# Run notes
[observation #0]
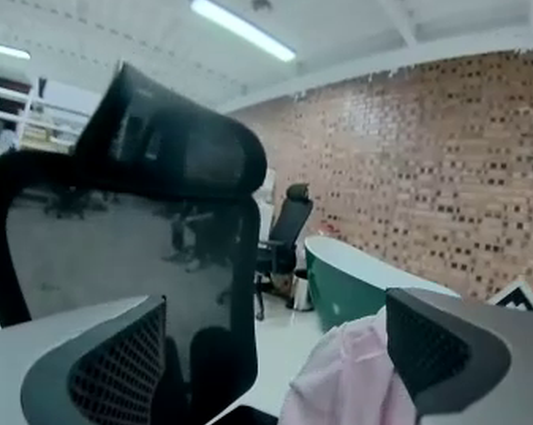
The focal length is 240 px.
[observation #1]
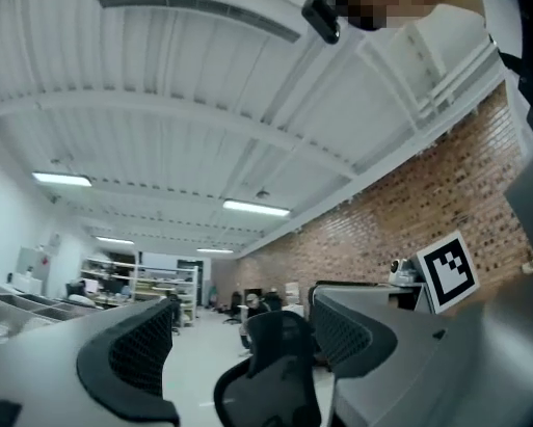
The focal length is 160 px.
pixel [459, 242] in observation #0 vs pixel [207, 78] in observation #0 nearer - Pixel [459, 242] in observation #0
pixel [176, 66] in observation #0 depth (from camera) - 3.55 m
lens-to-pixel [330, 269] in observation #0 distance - 1.66 m
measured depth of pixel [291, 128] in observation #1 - 1.78 m
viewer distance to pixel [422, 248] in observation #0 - 1.74 m
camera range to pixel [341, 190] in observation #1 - 2.64 m
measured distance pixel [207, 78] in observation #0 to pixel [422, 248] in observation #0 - 4.24 m
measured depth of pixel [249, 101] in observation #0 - 3.94 m
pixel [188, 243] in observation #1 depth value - 4.39 m
